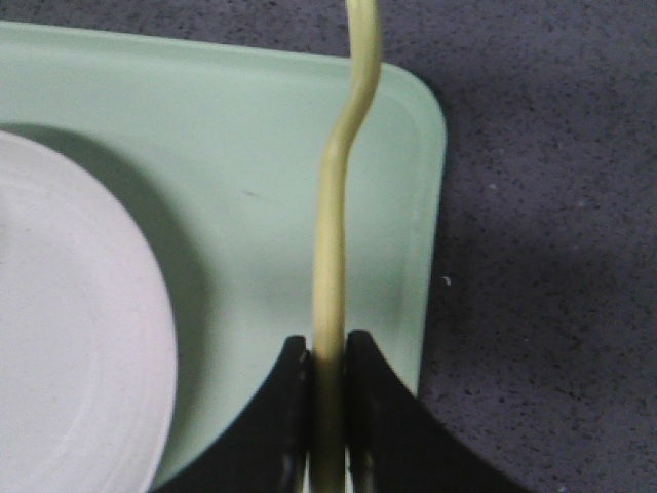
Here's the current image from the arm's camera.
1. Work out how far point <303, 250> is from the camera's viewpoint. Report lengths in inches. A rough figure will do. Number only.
9
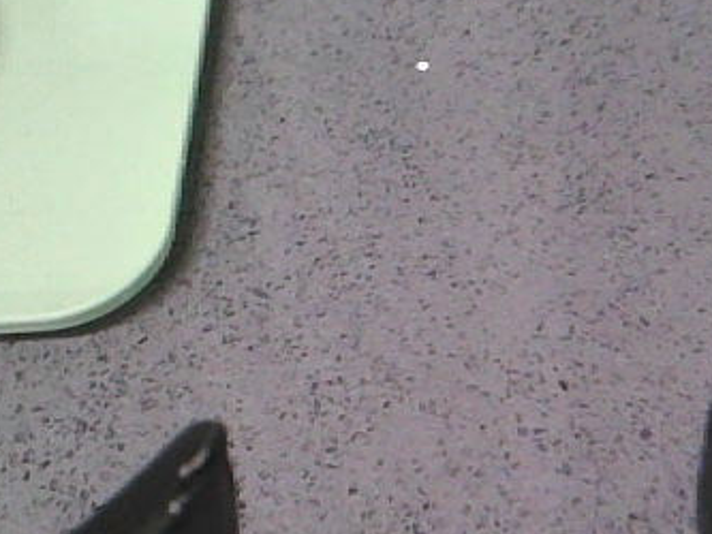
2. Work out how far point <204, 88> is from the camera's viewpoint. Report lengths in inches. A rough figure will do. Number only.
16
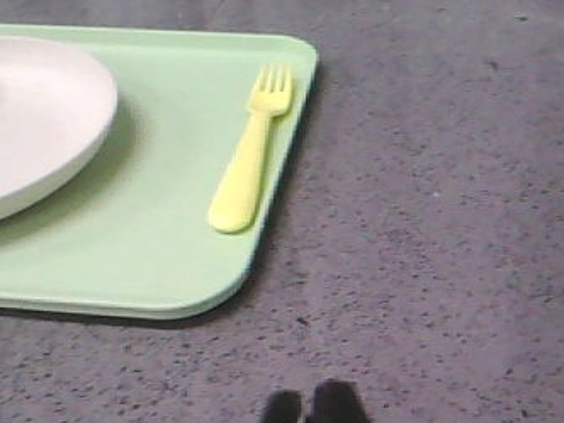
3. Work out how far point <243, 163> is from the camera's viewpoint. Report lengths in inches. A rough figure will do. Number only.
17
